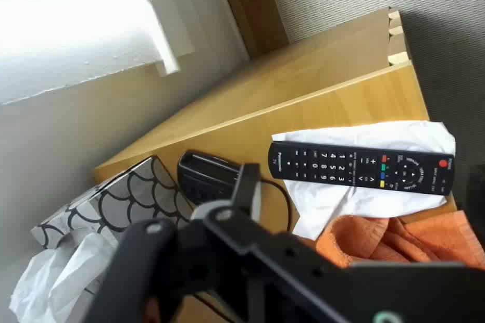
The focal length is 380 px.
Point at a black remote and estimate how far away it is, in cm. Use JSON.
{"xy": [389, 170], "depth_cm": 43.5}
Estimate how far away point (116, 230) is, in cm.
44.7
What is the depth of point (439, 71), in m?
1.12
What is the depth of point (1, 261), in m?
0.46
